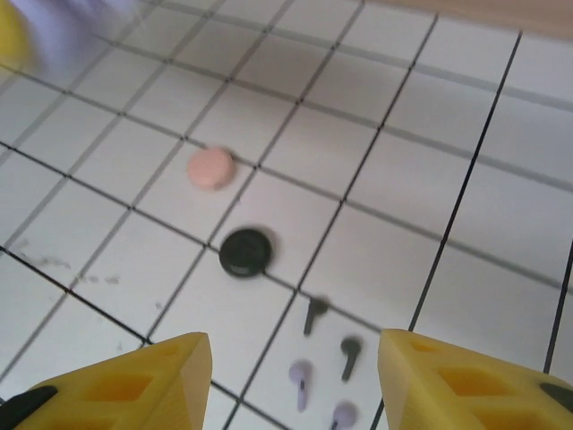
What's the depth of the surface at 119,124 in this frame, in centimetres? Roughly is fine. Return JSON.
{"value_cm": 43}
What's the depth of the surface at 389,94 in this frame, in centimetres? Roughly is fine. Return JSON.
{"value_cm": 40}
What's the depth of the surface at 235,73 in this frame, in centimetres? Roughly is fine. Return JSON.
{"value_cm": 45}
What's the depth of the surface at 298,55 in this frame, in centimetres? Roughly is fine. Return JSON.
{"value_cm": 45}
